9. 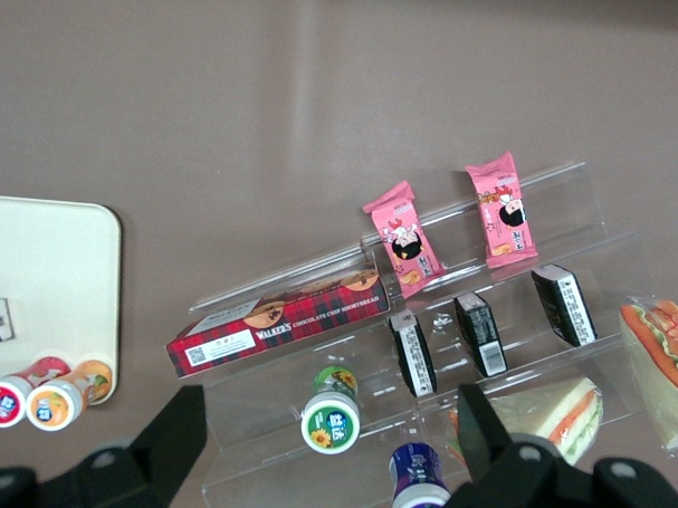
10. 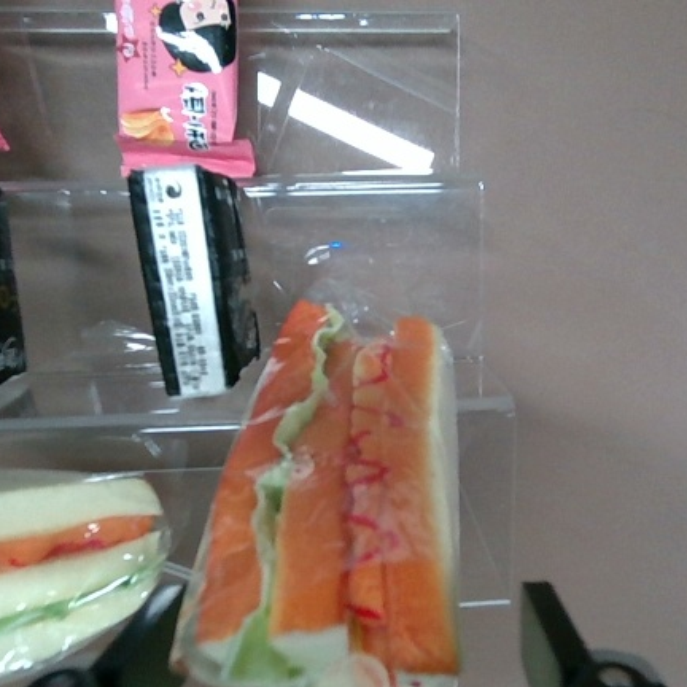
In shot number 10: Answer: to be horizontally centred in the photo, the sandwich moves right.
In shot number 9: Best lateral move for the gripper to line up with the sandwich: right.
